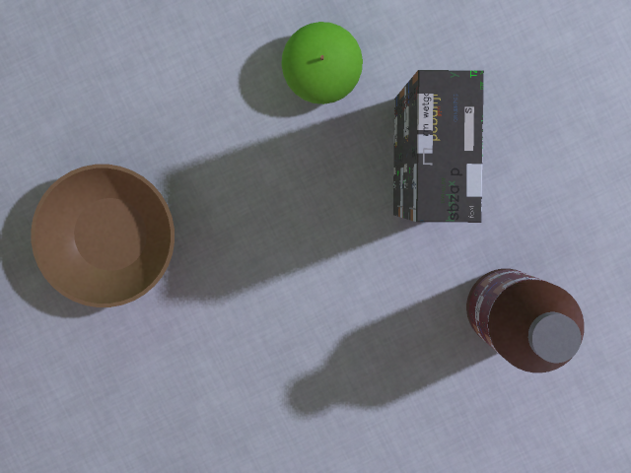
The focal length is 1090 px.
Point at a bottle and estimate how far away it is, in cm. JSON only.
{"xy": [525, 319], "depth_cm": 69.5}
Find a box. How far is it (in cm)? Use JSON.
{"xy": [439, 147], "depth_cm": 64.9}
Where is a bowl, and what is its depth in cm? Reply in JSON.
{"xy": [103, 236], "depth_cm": 84.6}
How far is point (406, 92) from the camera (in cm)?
72.9
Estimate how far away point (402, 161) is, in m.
0.758
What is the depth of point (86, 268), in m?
0.844
